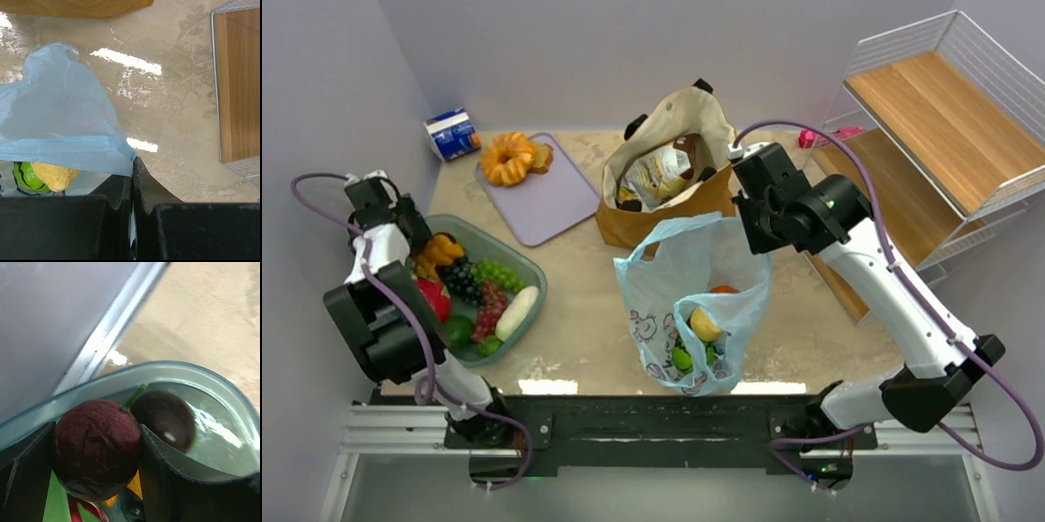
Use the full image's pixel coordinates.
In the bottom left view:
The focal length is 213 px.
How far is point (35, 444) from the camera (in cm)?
10.3
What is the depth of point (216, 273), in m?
0.215
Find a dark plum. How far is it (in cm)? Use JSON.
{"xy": [93, 461], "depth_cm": 10.9}
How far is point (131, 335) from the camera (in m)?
0.222
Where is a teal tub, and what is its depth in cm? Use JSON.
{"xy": [235, 396], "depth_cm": 14.8}
